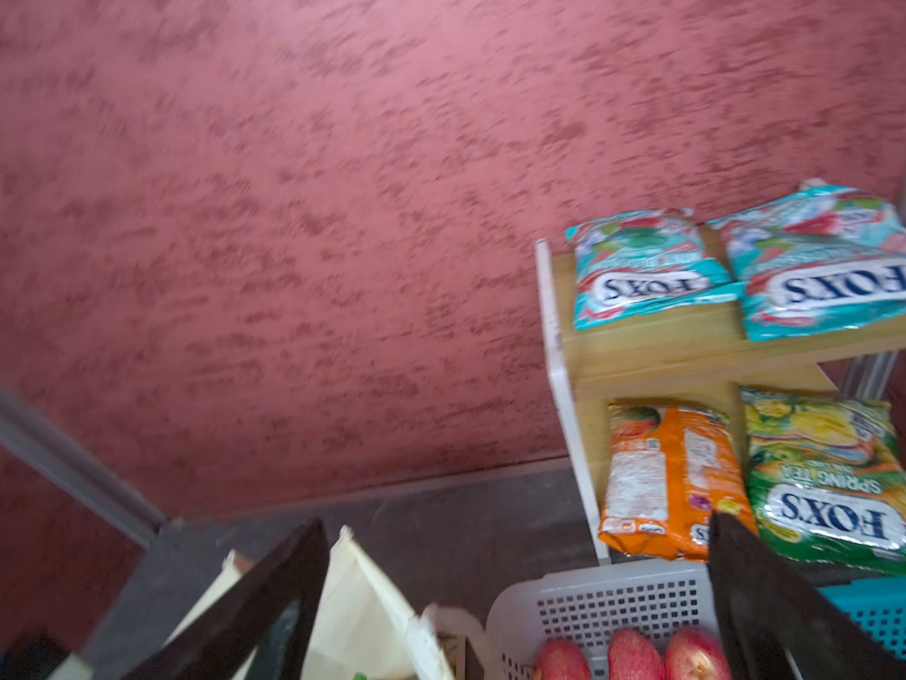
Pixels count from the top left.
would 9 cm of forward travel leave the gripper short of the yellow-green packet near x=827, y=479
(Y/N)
Y.
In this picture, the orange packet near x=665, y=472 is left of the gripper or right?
Right.
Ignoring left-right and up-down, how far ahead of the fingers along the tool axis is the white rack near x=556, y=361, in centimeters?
~19 cm.
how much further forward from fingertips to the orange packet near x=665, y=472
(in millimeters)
~213 mm.
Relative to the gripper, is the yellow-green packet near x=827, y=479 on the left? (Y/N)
N.
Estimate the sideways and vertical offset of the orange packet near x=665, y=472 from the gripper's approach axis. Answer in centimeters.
Right: 15 cm, then down: 21 cm.
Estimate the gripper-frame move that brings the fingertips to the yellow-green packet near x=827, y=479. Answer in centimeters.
Right: 28 cm, then down: 20 cm, then forward: 19 cm.
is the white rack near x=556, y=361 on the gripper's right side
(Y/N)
Y.
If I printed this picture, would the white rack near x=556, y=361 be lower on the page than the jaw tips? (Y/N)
N.
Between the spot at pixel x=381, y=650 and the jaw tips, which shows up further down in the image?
The spot at pixel x=381, y=650.
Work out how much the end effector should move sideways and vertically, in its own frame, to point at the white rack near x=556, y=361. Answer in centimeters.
Right: 4 cm, then down: 8 cm.
